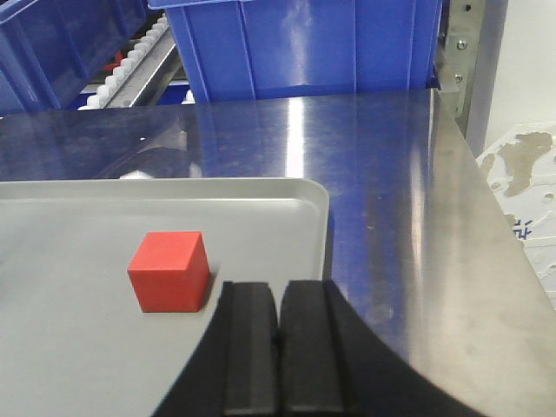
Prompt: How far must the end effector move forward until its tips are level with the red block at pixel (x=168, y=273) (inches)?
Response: Around 4.4 in forward.

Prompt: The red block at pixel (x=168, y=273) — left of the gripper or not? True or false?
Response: true

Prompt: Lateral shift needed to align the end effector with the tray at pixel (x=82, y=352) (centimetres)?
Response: Estimate: 11.1 cm to the left.

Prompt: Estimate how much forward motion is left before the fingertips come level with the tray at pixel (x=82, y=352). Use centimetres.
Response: 9.6 cm from the fingertips.

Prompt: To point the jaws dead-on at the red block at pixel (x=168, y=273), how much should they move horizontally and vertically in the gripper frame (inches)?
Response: You'd move 2.4 in to the left and 2.4 in down.

